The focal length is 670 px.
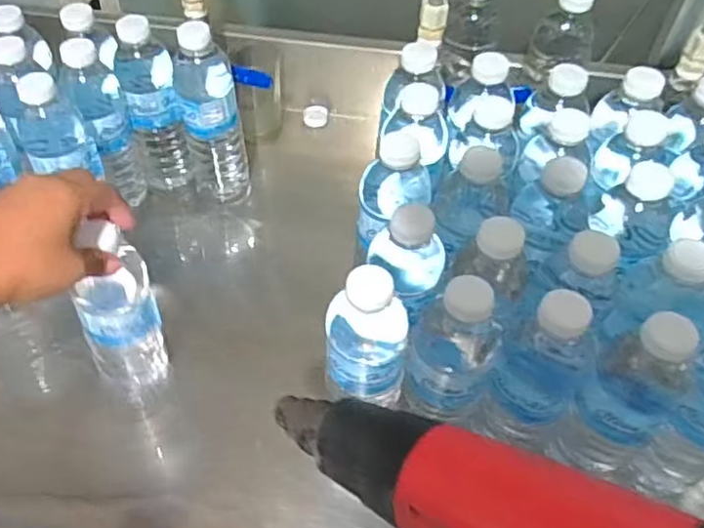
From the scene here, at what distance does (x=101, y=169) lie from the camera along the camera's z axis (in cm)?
63.2

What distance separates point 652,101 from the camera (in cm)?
59.3

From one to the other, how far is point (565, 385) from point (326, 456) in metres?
0.182

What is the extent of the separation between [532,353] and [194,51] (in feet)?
1.348

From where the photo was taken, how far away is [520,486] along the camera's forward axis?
0.324 metres

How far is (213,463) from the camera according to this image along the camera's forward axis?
60.1 cm

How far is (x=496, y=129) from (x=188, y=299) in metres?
0.479

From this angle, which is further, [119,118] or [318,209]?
[318,209]

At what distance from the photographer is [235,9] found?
2.943 feet

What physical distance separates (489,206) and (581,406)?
0.546 ft

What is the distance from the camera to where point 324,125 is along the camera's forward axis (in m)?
0.854

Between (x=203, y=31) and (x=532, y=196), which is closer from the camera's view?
(x=532, y=196)

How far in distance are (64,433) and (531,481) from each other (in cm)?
41.2

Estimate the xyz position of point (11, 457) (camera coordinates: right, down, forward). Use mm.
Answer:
(-292, 166, 545)

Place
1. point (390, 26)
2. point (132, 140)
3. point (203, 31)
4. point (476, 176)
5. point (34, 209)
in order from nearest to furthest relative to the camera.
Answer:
1. point (34, 209)
2. point (476, 176)
3. point (203, 31)
4. point (132, 140)
5. point (390, 26)

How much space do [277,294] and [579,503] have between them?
63.1cm

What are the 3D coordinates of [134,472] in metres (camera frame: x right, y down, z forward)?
(-0.192, 0.184, 0.567)

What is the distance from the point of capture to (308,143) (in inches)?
34.12

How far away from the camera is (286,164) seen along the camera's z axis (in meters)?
0.875

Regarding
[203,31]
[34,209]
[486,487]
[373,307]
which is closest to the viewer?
[486,487]

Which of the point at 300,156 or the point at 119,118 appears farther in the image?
the point at 300,156

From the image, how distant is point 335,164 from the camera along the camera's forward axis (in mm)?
875

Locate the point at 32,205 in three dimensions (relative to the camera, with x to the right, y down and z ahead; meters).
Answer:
(-0.191, -0.035, 0.384)
